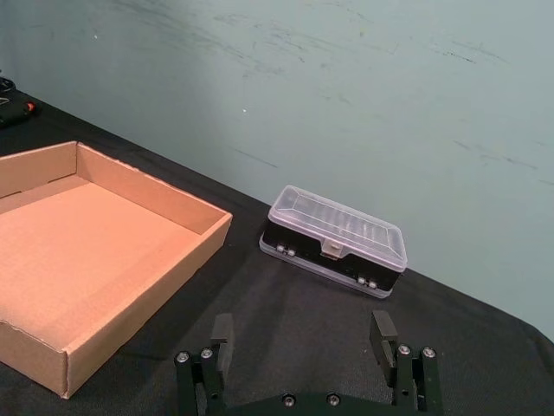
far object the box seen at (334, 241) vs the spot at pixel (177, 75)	the spot at pixel (177, 75)
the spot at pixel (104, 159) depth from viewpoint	37.0 cm
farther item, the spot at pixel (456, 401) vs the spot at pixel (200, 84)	the spot at pixel (200, 84)
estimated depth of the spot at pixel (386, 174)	66.7 cm
